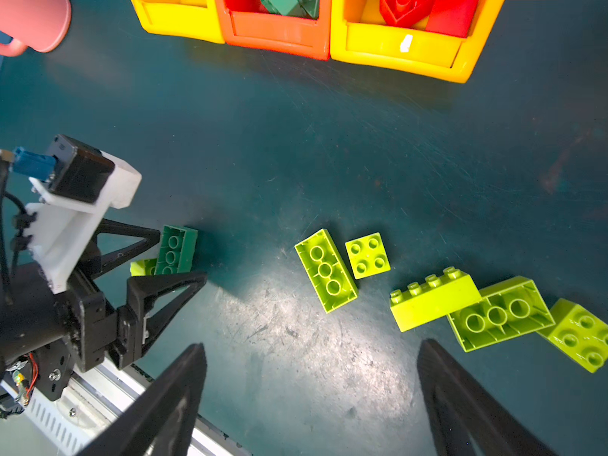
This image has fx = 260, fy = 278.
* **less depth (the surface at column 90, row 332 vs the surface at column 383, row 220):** the surface at column 90, row 332
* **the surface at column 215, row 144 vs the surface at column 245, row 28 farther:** the surface at column 215, row 144
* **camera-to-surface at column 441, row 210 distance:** 234 millimeters
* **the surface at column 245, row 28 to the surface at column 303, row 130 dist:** 109 millimeters
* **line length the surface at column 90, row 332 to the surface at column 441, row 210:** 297 millimeters
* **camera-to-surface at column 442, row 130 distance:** 237 millimeters
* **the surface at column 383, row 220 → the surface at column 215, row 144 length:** 208 millimeters
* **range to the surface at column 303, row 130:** 272 millimeters
